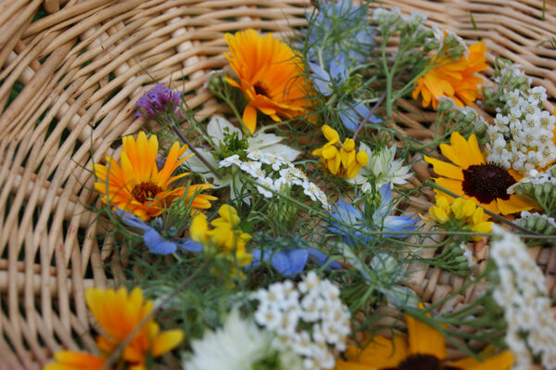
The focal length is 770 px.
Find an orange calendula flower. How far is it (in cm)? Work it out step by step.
Location: (146, 179)
Edge pixels: (93, 168), (216, 198)
Apparent span = sqrt((216 - 93)**2 + (198 - 168)**2) = 127 px
Physical span ~ 4.4 cm
Depth = focal length * physical span / apparent span = 770 * 4.4 / 127 = 26.7 cm
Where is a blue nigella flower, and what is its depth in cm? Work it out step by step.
Location: (288, 256)
Edge pixels: (251, 252), (341, 266)
Apparent span = sqrt((341 - 251)**2 + (266 - 252)**2) = 91 px
Physical span ~ 2.9 cm
Depth = focal length * physical span / apparent span = 770 * 2.9 / 91 = 24.5 cm
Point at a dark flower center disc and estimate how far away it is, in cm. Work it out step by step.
Location: (486, 182)
Edge pixels: (463, 180), (514, 183)
Apparent span = sqrt((514 - 463)**2 + (183 - 180)**2) = 51 px
Physical span ~ 1.9 cm
Depth = focal length * physical span / apparent span = 770 * 1.9 / 51 = 28.7 cm
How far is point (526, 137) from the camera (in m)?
0.286
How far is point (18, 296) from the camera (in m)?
0.237
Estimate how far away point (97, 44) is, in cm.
28.8
